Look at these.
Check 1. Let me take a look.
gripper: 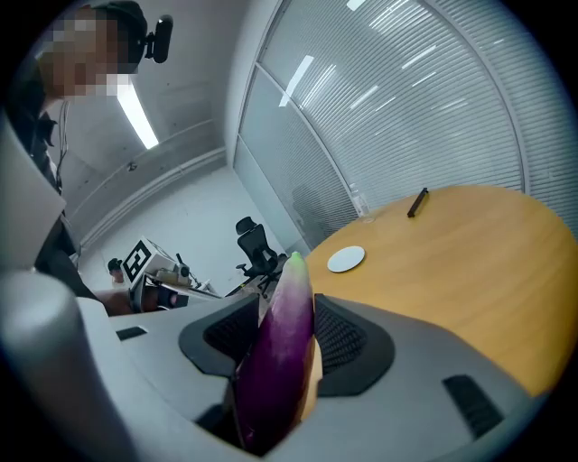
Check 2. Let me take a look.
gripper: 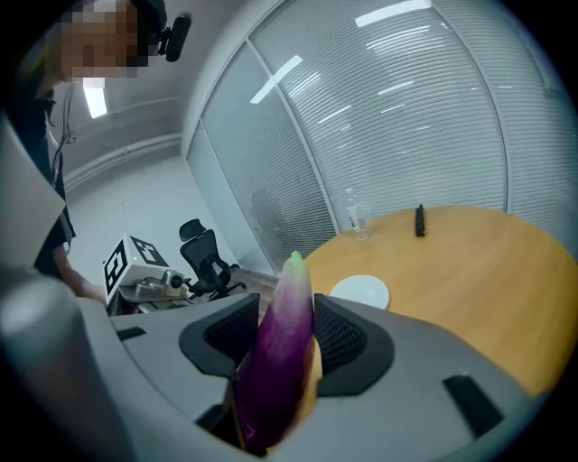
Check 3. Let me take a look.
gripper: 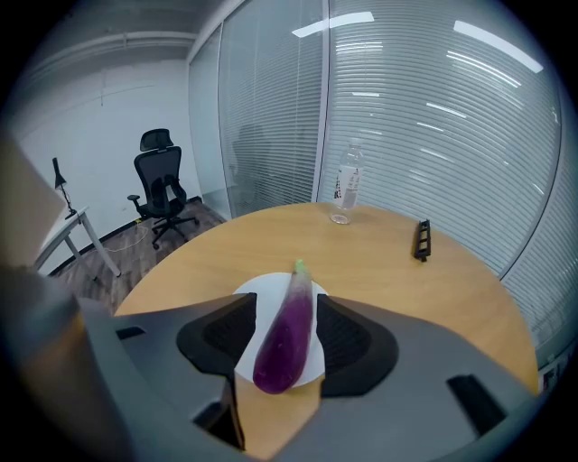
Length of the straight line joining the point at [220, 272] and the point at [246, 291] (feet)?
Roughly 0.2 feet
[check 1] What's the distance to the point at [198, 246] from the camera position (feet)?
Roughly 8.5 feet
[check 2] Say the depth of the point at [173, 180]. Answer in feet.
Roughly 6.5 feet
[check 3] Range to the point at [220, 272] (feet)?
Roughly 0.7 feet
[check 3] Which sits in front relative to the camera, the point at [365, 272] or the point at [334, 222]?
The point at [365, 272]
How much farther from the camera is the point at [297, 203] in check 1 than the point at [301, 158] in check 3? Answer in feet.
3.1 feet
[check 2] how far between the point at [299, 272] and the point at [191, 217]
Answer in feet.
Roughly 8.9 feet
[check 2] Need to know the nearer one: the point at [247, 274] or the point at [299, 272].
The point at [299, 272]
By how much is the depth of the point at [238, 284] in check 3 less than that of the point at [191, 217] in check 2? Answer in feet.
6.4 feet
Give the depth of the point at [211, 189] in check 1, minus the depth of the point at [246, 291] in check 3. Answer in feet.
8.4 feet
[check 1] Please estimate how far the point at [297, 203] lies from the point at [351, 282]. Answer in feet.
Roughly 4.5 feet
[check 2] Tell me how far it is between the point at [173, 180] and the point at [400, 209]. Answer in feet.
Roughly 10.4 feet
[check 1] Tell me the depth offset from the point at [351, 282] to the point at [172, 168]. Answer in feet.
Roughly 6.1 feet
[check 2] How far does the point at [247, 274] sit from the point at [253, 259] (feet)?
Roughly 1.5 feet
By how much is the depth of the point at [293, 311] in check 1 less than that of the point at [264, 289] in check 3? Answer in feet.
0.3 feet
